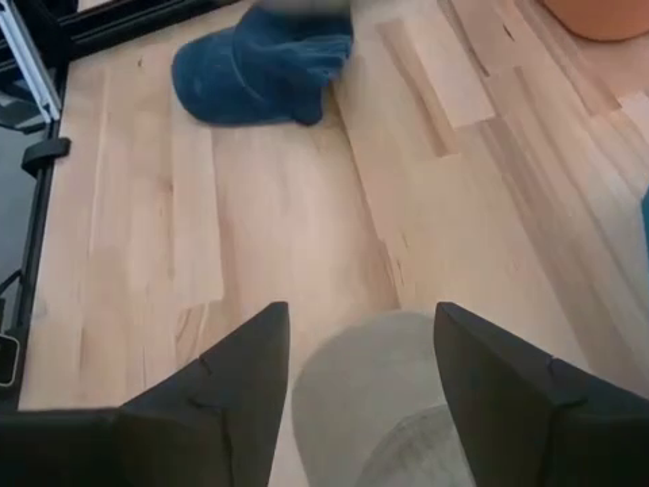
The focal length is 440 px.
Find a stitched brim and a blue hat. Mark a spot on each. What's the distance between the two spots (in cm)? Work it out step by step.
Stitched brim: pixel (215, 95), depth ≈ 45.0 cm
Blue hat: pixel (254, 72), depth ≈ 42.9 cm
Gap in the image plane ≈ 4.6 cm
Depth gap = 45.0 - 42.9 = 2.1 cm
Total distance = sqrt(gap in the image plane^2 + depth gap^2) = sqrt(4.6^2 + 2.1^2) = 5.1 cm
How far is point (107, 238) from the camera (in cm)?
43.6
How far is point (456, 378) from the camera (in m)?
0.092
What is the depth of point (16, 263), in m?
0.446
